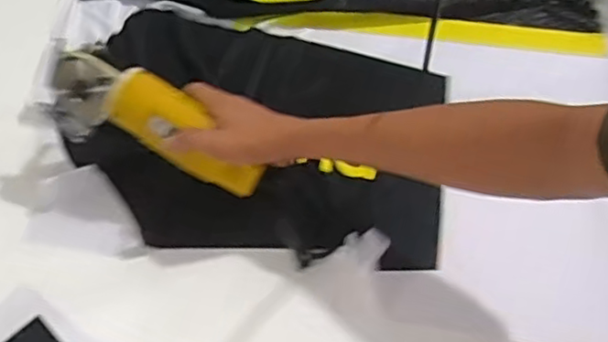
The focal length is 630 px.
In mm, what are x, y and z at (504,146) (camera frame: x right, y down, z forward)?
(159, -20, 501)

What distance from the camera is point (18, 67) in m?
0.869

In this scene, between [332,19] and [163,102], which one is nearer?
[163,102]

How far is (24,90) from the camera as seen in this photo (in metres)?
0.800

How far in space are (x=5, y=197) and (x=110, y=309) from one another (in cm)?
19.6

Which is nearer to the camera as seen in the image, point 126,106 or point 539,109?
point 539,109

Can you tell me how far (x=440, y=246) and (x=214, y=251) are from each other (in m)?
0.231

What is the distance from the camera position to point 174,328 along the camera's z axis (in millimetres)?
623

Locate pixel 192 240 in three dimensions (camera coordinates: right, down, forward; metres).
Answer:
(-0.114, 0.069, 0.652)

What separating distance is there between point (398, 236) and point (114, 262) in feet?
0.960

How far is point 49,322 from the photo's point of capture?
62.7 cm

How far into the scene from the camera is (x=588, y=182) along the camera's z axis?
47.3 cm

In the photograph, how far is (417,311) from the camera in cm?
62.8

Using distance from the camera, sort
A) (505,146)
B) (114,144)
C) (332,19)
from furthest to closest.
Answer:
(332,19) > (114,144) > (505,146)

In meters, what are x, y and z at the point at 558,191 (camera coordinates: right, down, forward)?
(0.203, 0.016, 0.509)

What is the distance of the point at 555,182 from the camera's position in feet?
1.630

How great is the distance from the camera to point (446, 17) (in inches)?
32.93

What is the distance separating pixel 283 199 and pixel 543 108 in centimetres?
27.6

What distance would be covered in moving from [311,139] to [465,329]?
235 millimetres

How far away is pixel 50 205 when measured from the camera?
703mm

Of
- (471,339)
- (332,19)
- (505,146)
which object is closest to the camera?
(505,146)

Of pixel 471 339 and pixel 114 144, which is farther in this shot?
pixel 114 144

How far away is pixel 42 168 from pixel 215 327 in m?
0.286
